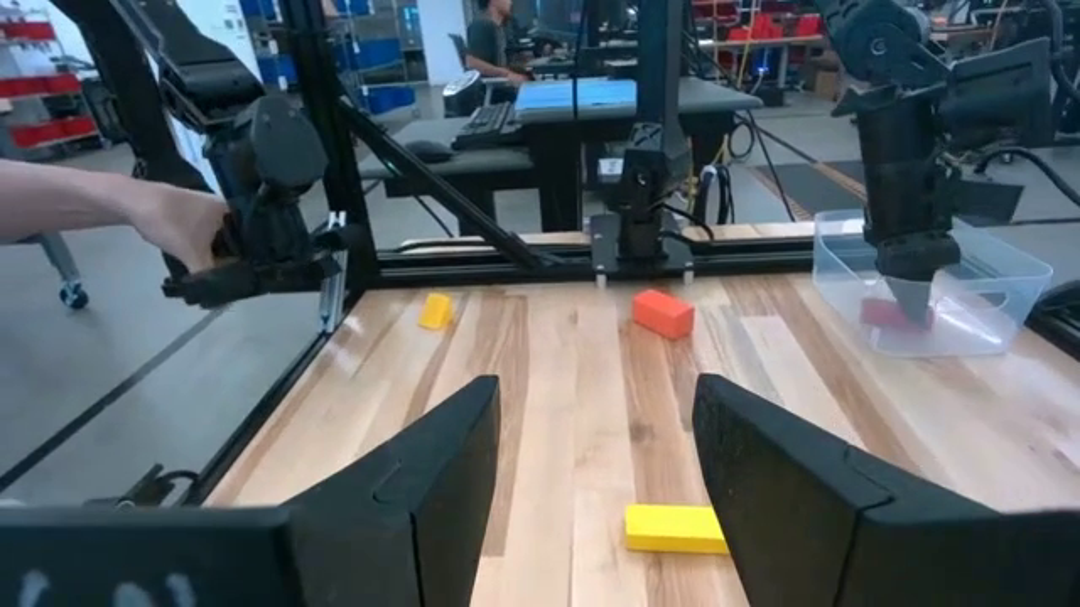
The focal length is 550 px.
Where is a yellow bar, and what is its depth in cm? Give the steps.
Location: (665, 528)
Edge pixels: (676, 552), (678, 507)
Size in the image = sqrt((678 - 676)^2 + (552 - 507)^2) = 45 px
Real size: about 2.7 cm
Distance = focal length * real size / size in the image = 550 * 2.7 / 45 = 33.0 cm
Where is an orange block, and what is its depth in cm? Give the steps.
Location: (662, 311)
Edge pixels: (634, 302), (692, 325)
Size in the image = sqrt((692 - 634)^2 + (325 - 302)^2) = 62 px
Real size: about 6.5 cm
Distance = focal length * real size / size in the image = 550 * 6.5 / 62 = 57.7 cm
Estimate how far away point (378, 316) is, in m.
0.65
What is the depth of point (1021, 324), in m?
0.48
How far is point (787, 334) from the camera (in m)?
0.55
